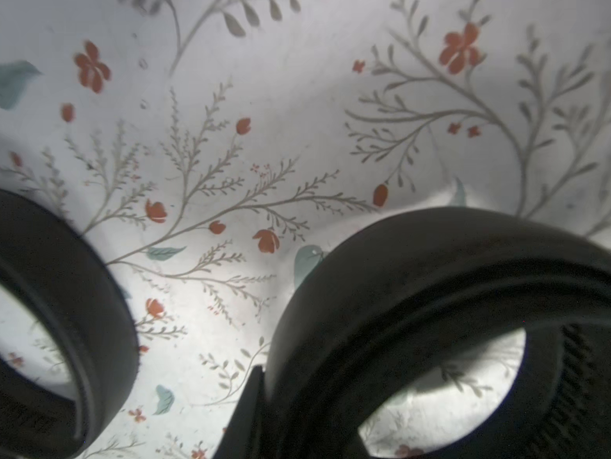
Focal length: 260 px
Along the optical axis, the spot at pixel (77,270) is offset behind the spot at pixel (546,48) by 32 millimeters.
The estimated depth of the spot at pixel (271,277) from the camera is 125 millimeters.
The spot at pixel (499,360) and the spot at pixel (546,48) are 116 millimeters apart.
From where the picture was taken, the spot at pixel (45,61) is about 104 millimeters away.
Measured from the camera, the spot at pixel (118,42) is 100 millimeters away.
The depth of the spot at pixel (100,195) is 121 millimeters.
